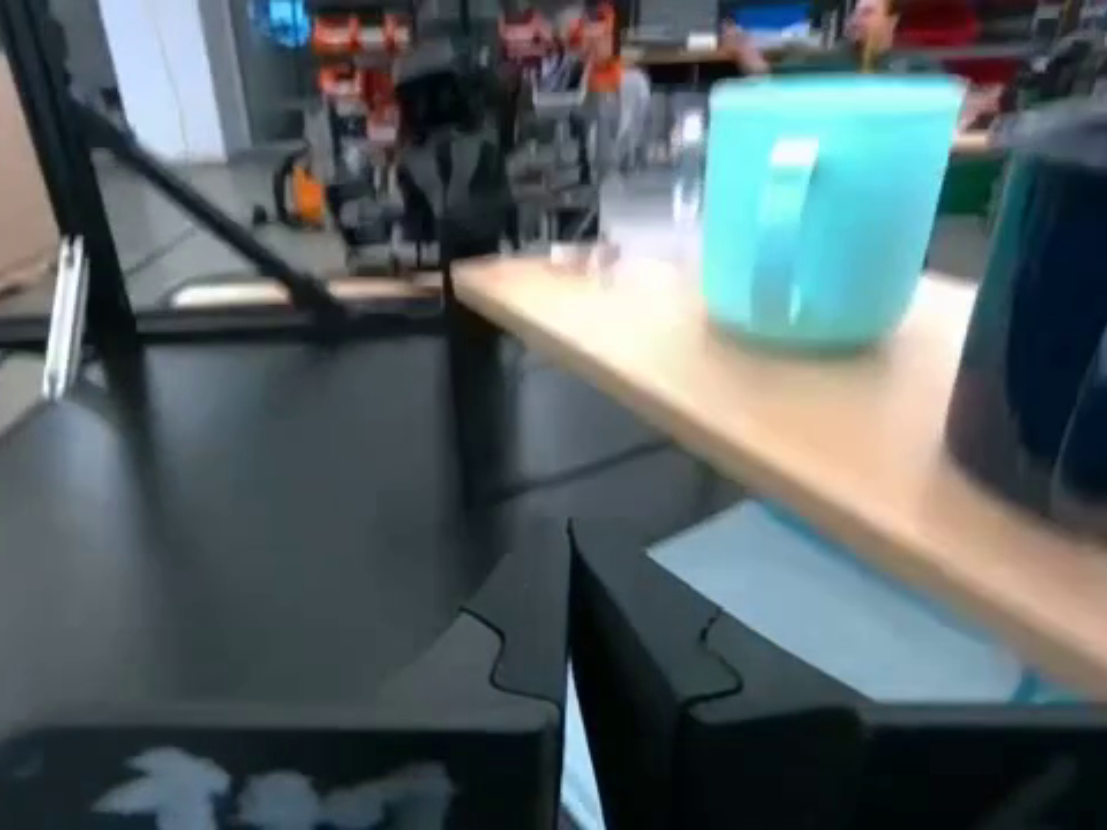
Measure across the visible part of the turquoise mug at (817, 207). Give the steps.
Actual size ≈ 7.9 cm
Edge pixels: (706, 200), (933, 216)
Apparent size = sqrt((933 - 706)^2 + (216 - 200)^2) = 228 px
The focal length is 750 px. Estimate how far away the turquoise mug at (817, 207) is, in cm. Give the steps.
Distance = focal length * actual size / apparent size = 750 * 7.9 / 228 = 26.0 cm
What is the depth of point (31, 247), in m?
3.289
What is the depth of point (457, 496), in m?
0.483
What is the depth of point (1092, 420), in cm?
15.7
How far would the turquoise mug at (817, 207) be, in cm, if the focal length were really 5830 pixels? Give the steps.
Distance = focal length * actual size / apparent size = 5830 * 7.9 / 228 = 202.0 cm
